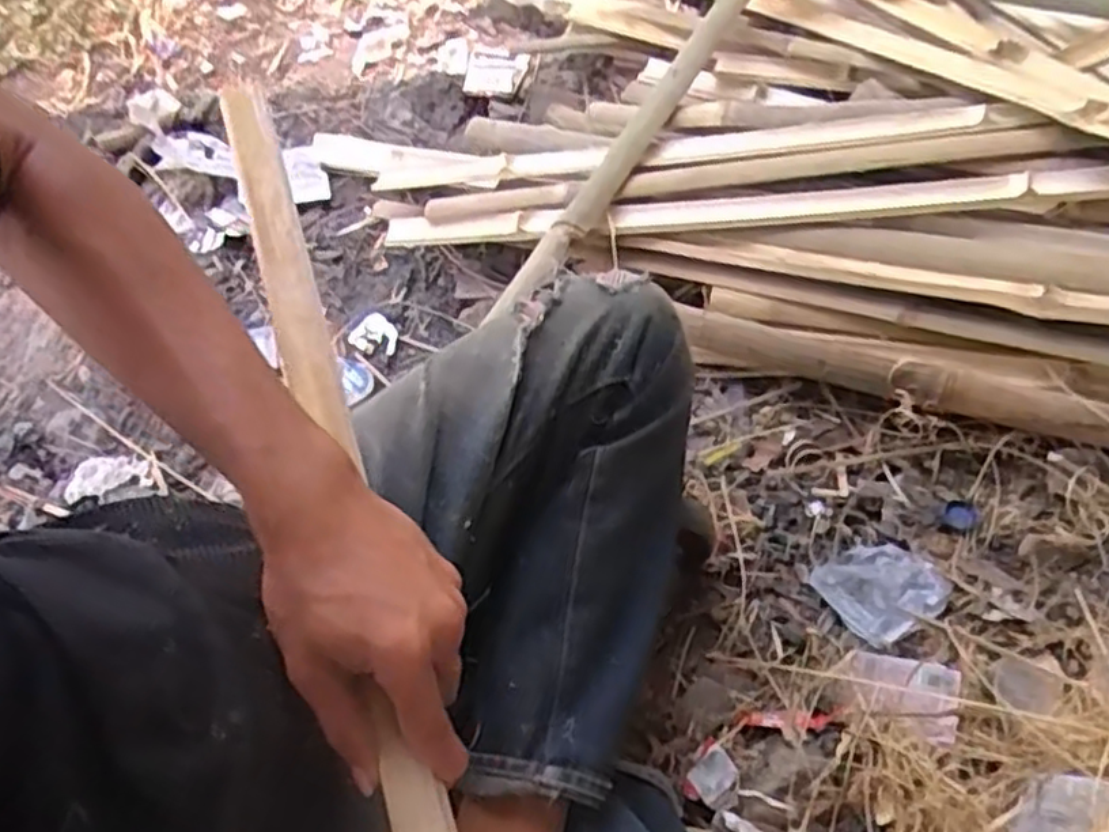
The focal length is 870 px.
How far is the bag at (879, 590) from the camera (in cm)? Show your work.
Opposite edges: (851, 549), (918, 629)
Physical size ≈ 8.9 cm
Size in pixels = √((918 − 851)² + (629 − 549)²) = 104 px
Distance = focal length × physical size ÷ size in pixels = 870 × 8.9 ÷ 104 = 74.5 cm
